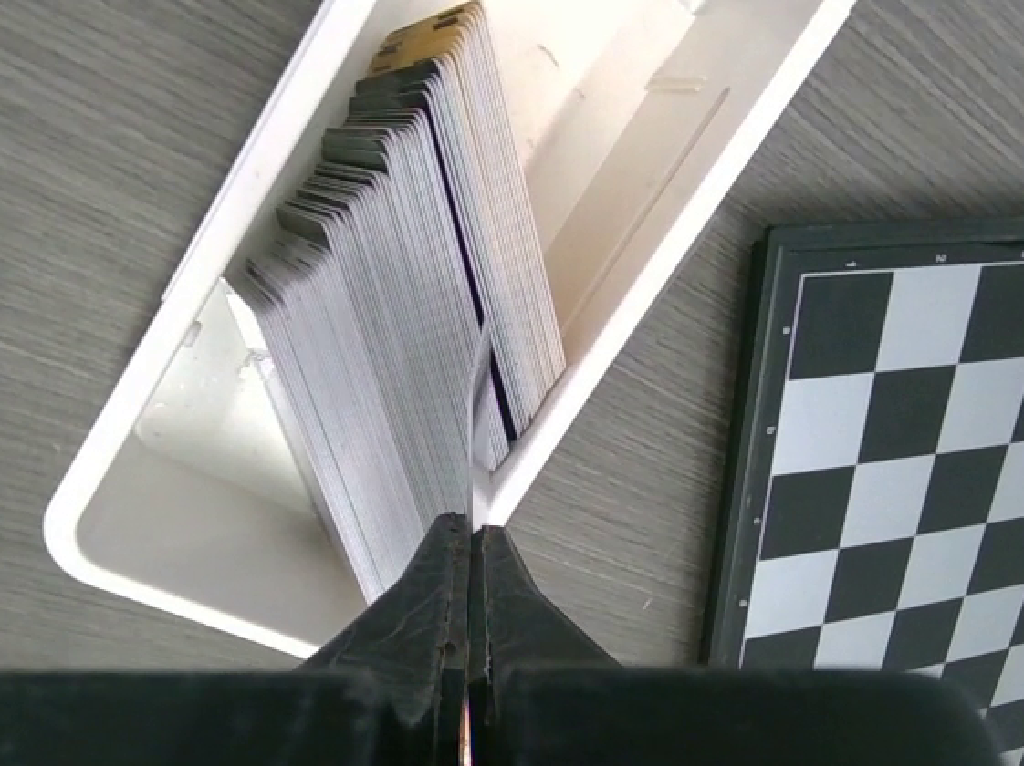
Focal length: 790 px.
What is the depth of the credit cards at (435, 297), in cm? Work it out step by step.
Real span ≈ 6.6 cm
Edges: (268, 337), (545, 271)
Span in pixels = √((545 − 268)² + (337 − 271)²) = 285 px
Depth = focal length × real span / span in pixels = 790 × 6.6 / 285 = 18.3 cm
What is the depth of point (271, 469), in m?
0.25
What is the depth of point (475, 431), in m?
0.20
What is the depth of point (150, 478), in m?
0.23
